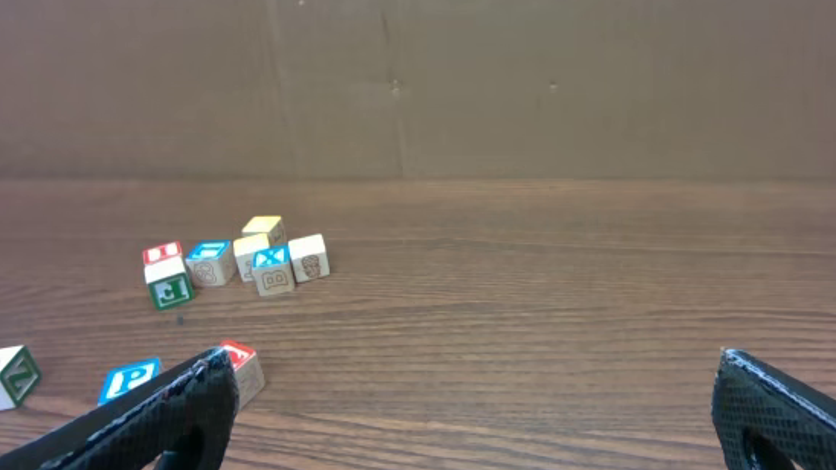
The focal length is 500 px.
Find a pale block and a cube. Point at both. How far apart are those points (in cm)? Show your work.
Pale block: pixel (254, 243), depth ≈ 45.7 cm
Cube: pixel (308, 251), depth ≈ 44.3 cm
Offset across the image ≈ 5.6 cm
Depth offset = 45.7 - 44.3 = 1.4 cm
Total distance = √(offset across the image² + depth offset²) = √(5.6² + 1.4²) = 5.8 cm
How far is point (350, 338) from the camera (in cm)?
37.7
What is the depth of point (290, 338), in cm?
38.1
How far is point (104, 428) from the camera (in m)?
0.063
